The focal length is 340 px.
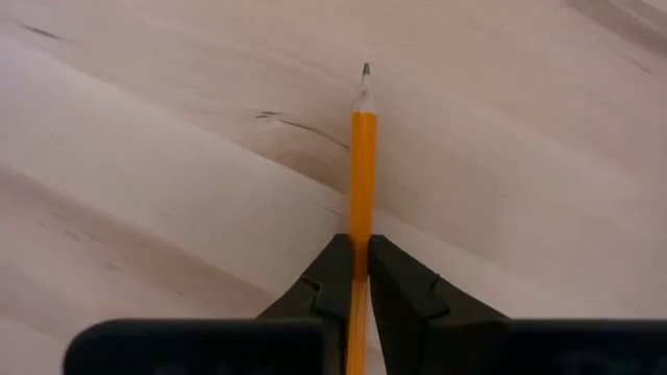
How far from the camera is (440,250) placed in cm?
10.9

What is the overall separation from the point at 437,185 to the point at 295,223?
46mm

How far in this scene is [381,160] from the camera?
106 millimetres

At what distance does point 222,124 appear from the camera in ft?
0.34

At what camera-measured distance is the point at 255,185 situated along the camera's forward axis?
106 mm

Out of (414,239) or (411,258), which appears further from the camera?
(414,239)

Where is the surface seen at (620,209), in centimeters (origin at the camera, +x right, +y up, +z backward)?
(9.4, -0.6, -10.9)

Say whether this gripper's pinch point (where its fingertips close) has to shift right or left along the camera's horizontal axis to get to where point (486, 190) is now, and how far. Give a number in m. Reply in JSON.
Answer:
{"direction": "right", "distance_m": 0.039}

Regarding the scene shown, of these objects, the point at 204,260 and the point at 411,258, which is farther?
the point at 204,260

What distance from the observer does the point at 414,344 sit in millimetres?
67

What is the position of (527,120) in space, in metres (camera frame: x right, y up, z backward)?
(0.062, 0.022, -0.105)

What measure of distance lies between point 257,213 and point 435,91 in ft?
0.22

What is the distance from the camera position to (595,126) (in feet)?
0.35

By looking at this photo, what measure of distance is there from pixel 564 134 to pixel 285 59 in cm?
9.0

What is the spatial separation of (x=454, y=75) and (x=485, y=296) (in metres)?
0.07

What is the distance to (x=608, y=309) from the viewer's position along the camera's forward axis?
4.42 inches

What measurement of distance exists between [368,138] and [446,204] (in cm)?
3.3

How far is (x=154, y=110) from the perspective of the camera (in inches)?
4.07

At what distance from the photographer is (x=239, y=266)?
4.30 inches

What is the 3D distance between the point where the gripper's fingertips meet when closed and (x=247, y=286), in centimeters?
3.9

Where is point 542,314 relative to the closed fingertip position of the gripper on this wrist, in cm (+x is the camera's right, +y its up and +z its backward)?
(6.1, -2.3, -0.3)

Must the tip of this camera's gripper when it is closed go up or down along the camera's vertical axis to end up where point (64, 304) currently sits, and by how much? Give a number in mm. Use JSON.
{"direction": "down", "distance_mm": 19}

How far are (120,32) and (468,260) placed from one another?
12.9cm

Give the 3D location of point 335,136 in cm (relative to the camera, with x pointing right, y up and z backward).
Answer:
(0.2, 1.6, -10.5)

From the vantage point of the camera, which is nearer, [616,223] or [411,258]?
[411,258]
